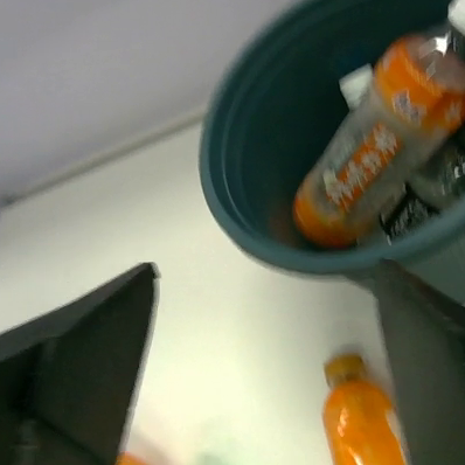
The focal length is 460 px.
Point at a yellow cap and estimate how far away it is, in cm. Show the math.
Position in the image: (342, 366)
Edge pixels: (325, 373), (362, 361)
Apparent span = sqrt((362 - 325)^2 + (373 - 361)^2) = 39 px
True span ≈ 3.7 cm
Depth = focal length * true span / apparent span = 460 * 3.7 / 39 = 43.6 cm
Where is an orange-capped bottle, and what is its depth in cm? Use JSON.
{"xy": [361, 421], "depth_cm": 39.1}
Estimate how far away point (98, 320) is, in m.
0.103
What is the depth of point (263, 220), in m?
0.334
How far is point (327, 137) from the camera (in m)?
0.405
